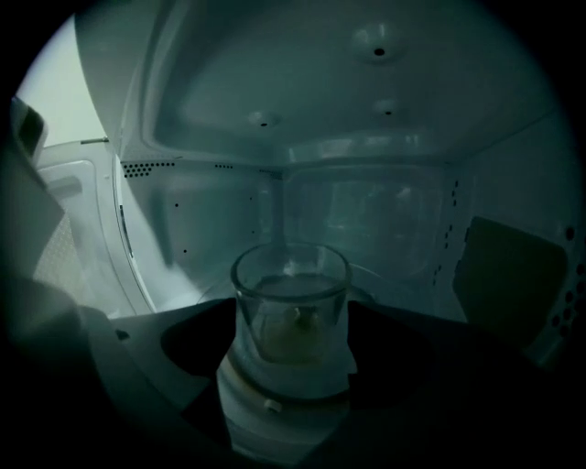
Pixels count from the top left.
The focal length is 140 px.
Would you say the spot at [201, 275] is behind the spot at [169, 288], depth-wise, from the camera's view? yes
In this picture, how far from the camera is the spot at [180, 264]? around 6.0 inches
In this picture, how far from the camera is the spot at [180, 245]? around 5.9 inches
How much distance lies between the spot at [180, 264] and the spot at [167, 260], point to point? around 0.8 inches
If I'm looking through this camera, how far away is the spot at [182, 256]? around 6.1 inches
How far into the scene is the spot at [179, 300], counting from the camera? around 5.9 inches
